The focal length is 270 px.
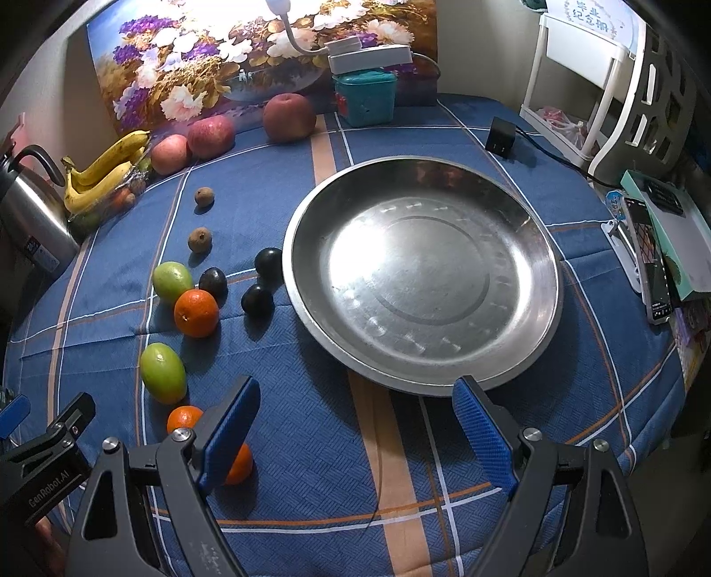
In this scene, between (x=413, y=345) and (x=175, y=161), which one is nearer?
(x=413, y=345)

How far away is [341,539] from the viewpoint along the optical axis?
134 mm

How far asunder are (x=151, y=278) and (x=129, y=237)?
11.5 cm

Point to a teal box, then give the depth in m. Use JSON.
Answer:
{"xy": [365, 98], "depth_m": 0.301}

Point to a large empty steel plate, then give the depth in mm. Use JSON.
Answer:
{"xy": [525, 222], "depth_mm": 216}

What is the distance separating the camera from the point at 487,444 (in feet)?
0.248

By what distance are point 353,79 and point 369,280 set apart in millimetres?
290

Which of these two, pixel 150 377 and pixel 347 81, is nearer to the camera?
pixel 150 377

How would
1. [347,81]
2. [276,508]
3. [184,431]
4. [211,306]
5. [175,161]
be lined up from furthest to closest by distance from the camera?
1. [175,161]
2. [347,81]
3. [211,306]
4. [276,508]
5. [184,431]

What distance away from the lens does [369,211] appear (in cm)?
25.9

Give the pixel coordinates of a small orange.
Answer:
(238, 466)

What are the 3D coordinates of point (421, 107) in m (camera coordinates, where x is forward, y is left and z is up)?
(0.378, -0.119, 0.350)

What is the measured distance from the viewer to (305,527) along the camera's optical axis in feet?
0.453

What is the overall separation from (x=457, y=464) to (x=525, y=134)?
49.6cm

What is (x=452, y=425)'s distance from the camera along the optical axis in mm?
168

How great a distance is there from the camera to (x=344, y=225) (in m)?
0.250

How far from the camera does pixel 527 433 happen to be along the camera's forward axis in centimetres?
6.7

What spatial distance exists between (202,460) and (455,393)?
0.100 metres

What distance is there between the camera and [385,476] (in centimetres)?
15.6

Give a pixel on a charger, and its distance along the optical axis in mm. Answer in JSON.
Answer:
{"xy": [500, 140], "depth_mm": 287}

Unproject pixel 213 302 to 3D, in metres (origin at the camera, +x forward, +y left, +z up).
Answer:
(0.200, 0.114, 0.002)
